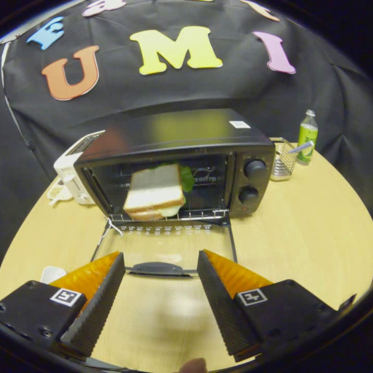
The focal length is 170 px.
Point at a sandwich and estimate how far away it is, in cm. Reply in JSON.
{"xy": [154, 194], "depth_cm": 29.4}
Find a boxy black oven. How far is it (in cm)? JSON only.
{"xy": [185, 154], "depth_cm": 23.6}
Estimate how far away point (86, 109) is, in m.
0.67
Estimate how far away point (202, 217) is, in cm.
31.7
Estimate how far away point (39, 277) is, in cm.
28.4
